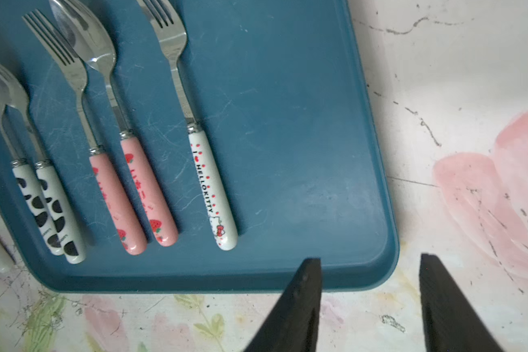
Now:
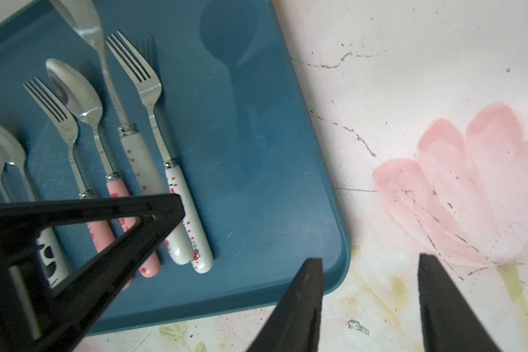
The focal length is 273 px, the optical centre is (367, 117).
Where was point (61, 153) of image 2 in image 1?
[68, 101]
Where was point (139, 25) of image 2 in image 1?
out of view
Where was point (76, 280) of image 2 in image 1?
moved
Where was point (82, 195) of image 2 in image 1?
[93, 150]
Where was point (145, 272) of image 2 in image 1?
[162, 240]
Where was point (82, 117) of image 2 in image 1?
[92, 63]
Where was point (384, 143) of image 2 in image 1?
[454, 133]
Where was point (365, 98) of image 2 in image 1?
[438, 76]
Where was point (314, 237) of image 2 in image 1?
[355, 227]
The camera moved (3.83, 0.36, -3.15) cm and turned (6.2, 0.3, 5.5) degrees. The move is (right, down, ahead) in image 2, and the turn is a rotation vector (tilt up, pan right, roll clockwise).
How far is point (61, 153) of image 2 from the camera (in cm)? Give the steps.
Same point in image 1: (68, 101)
Lens distortion: small
Corrected for the turn = (68, 101) rotated by (-6.2, -0.3, -5.5) degrees = (65, 160)
Disparity in y = 160 - 153 = 7 px, too small to triangulate
Depth ~ 24.6 cm
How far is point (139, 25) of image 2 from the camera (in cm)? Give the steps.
Same point in image 1: out of view, so can't triangulate
Depth ~ 21.2 cm
